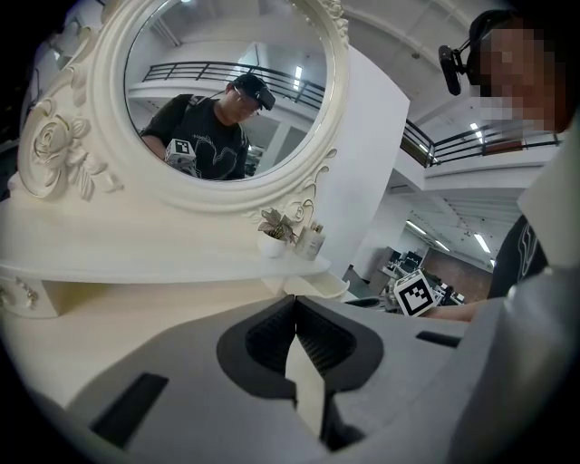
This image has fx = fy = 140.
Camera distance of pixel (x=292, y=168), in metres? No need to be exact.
0.30 metres
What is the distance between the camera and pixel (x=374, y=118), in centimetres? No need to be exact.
52 centimetres
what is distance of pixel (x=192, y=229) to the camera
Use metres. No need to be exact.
0.21 metres
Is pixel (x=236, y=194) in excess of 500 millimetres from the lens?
nope
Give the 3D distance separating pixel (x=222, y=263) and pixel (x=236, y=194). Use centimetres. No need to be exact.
12 centimetres
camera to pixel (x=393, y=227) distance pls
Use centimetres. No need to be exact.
334 centimetres
